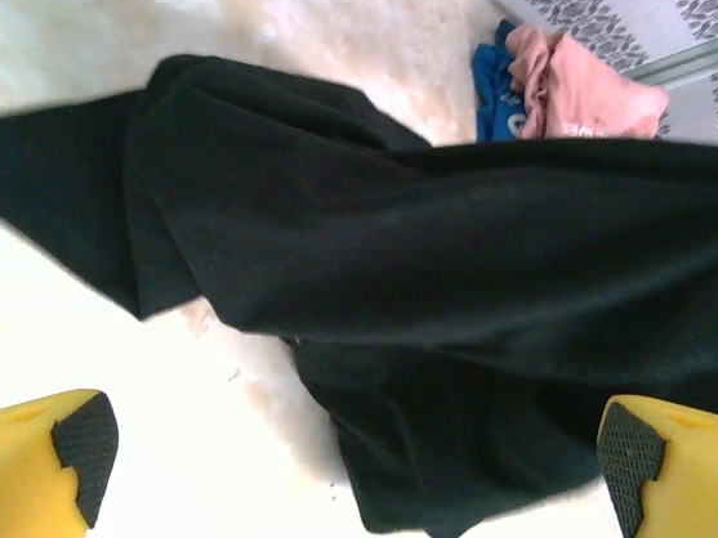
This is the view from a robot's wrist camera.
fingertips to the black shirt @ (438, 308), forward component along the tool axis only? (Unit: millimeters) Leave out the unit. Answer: 92
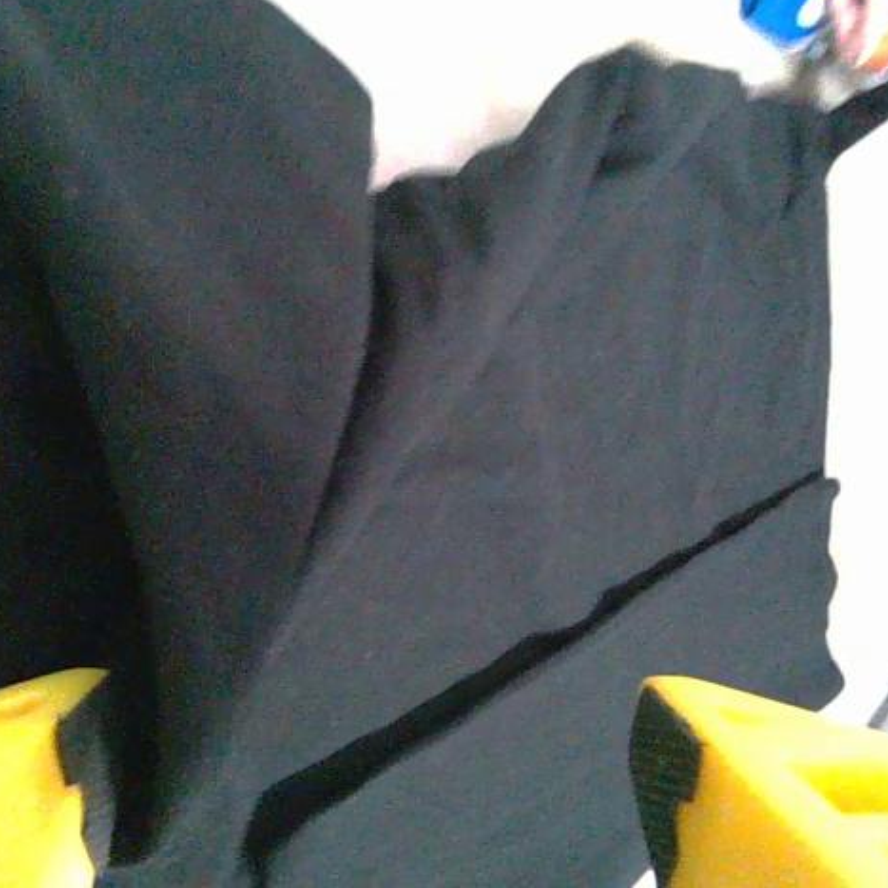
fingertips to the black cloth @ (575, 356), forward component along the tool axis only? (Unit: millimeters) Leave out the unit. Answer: 178
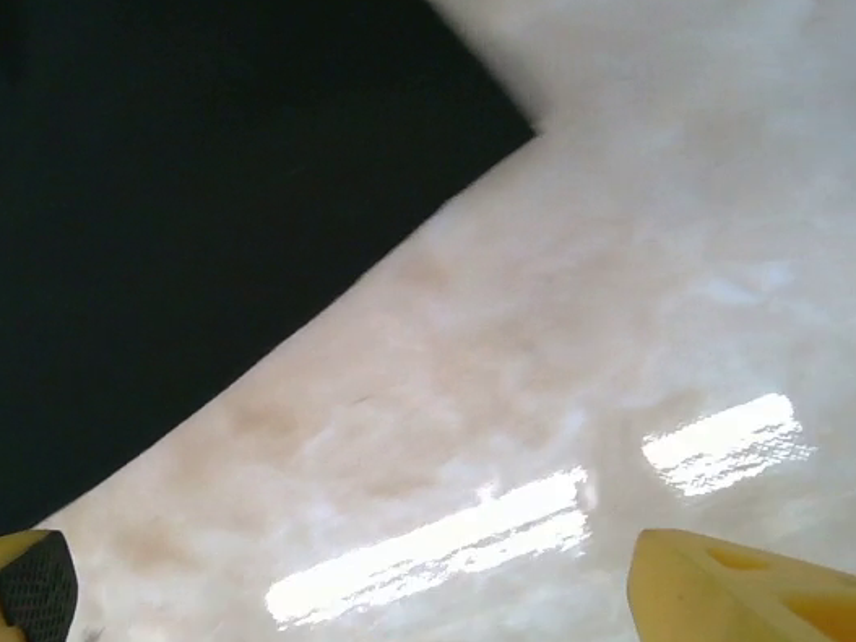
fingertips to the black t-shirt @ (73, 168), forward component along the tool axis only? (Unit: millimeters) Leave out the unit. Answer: 118
